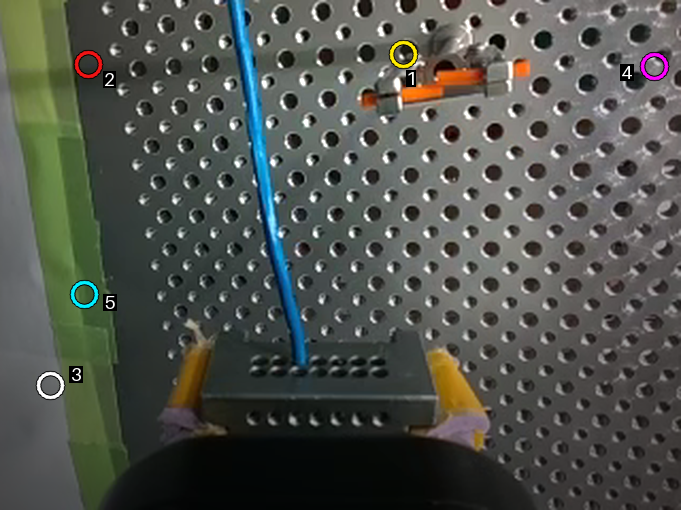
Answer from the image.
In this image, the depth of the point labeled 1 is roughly 12.2 in.
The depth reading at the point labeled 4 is 11.5 in.
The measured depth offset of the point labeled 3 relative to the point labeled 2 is 3.3 in.
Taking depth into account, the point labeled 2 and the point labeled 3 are 8.5 in apart.
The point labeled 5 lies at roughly 15.3 in from the camera.
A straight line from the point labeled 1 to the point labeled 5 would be 9.3 in long.
